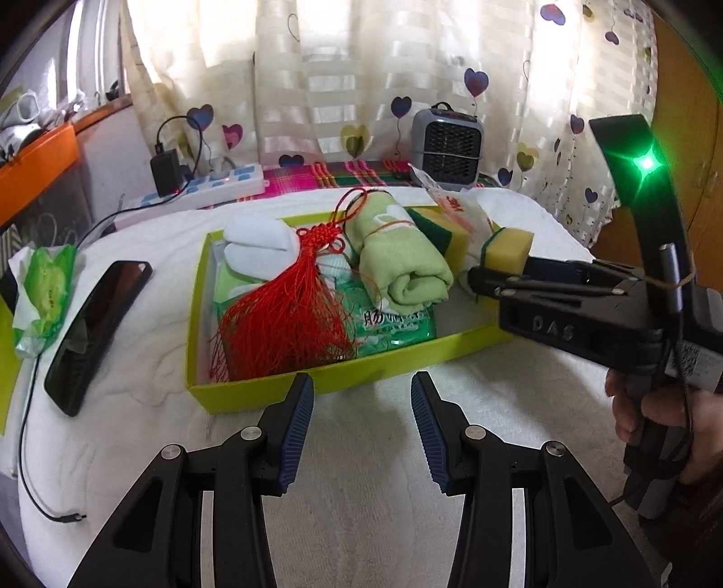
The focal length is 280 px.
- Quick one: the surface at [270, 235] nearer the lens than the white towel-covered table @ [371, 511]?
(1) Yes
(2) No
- 2
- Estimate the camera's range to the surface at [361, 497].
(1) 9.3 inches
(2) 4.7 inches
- 2
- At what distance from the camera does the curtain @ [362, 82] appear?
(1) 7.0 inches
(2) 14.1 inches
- 2
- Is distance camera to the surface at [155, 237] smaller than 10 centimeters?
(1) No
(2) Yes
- 1
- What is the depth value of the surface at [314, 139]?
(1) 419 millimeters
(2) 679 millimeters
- 1
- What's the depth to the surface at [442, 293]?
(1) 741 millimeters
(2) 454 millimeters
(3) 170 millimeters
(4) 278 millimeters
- 3
